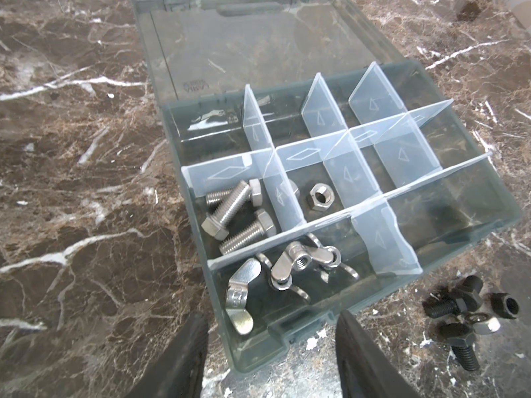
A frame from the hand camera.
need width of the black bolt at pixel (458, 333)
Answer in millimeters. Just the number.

23

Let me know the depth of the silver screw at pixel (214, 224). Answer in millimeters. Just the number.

183

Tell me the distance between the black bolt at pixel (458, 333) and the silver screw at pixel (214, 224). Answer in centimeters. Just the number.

23.4

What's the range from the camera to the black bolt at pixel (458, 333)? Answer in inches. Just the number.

7.9

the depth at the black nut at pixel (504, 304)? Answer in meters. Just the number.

0.224

